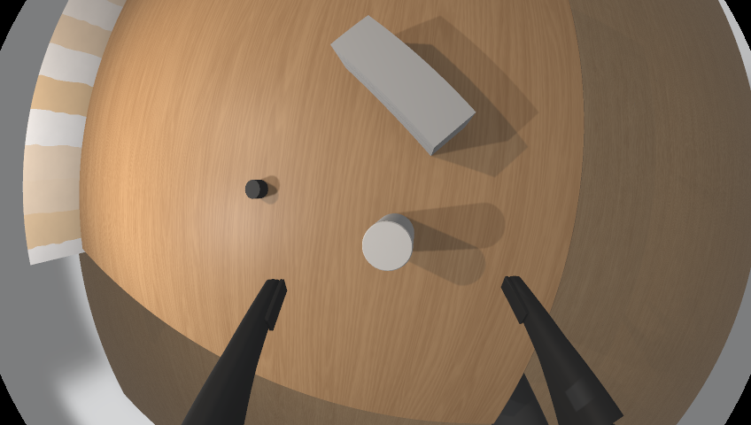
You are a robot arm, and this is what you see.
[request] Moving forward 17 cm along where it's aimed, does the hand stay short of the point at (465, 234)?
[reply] no
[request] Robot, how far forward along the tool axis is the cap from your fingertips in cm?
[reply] 14.1 cm
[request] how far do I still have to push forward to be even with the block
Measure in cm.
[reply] 11.8 cm
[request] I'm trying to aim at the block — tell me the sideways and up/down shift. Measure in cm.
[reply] right by 1.2 cm, up by 7.9 cm
